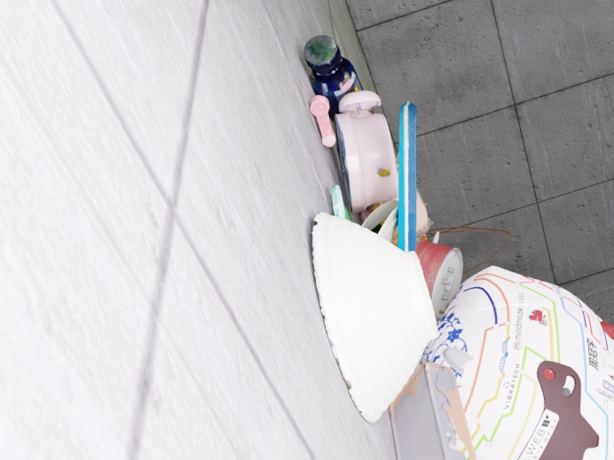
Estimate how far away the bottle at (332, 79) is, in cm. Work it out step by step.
Endpoints: (308, 40), (347, 94)
Physical size ≈ 8.2 cm
Apparent size = sqrt((347 - 308)^2 + (94 - 40)^2) = 67 px
Focal length ≈ 810 px
Depth = focal length * physical size / apparent size = 810 * 8.2 / 67 = 99.1 cm
